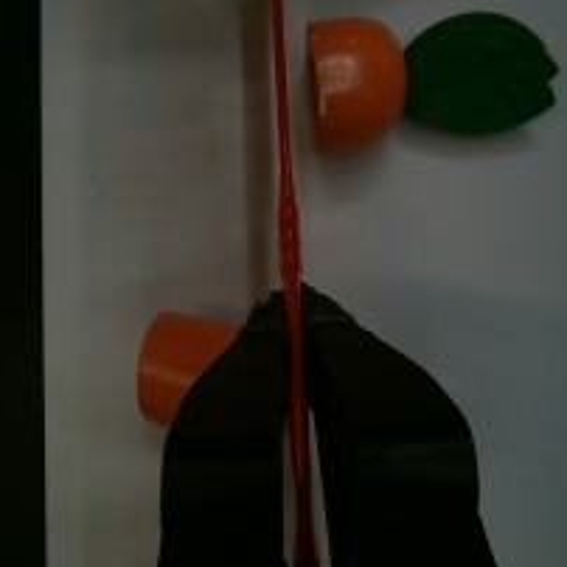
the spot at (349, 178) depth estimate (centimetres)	17.1
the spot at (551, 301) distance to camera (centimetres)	15.9
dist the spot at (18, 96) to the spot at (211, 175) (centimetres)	10.0
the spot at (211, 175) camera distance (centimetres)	17.8
